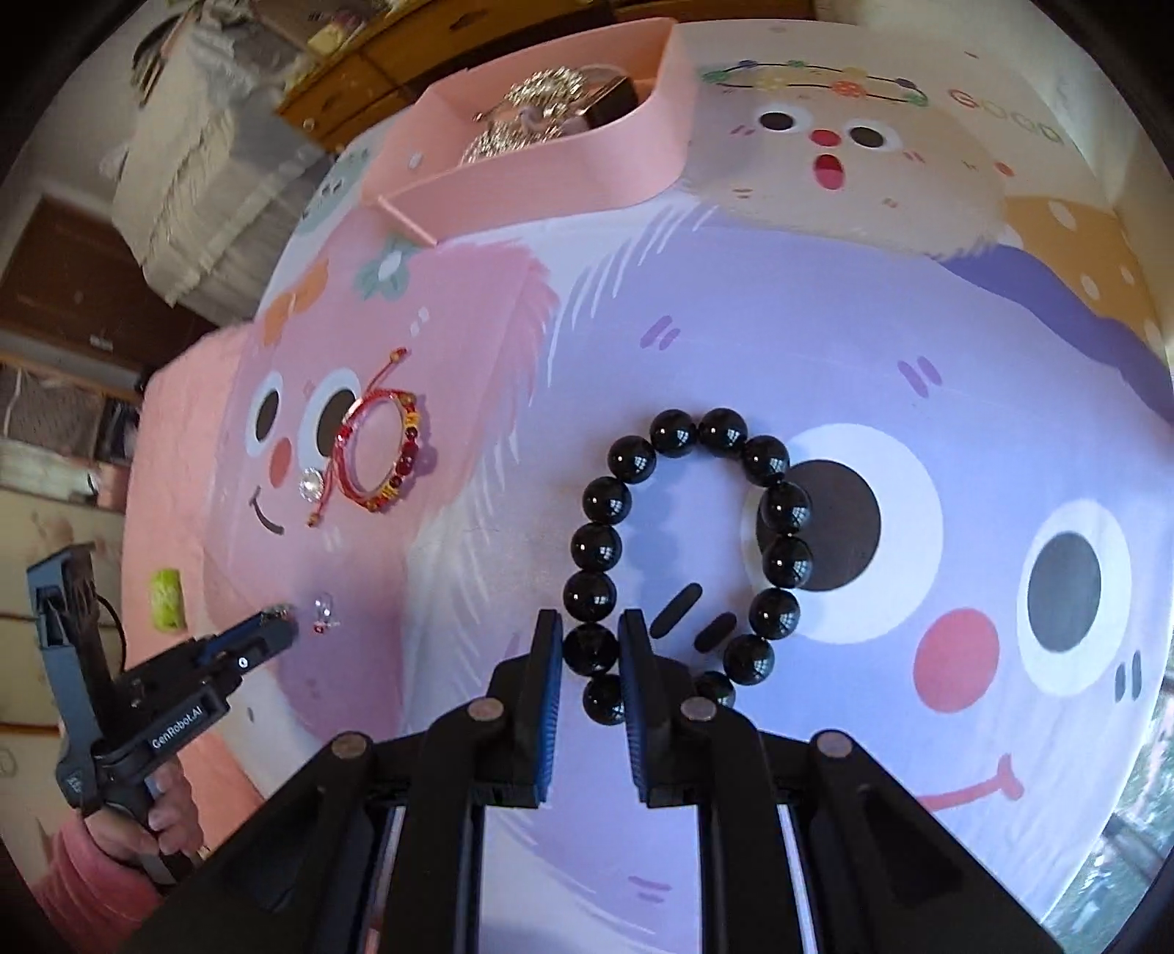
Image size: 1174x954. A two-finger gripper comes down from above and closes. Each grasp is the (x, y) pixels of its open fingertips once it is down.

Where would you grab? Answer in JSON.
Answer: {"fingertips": [[363, 519], [412, 381]]}

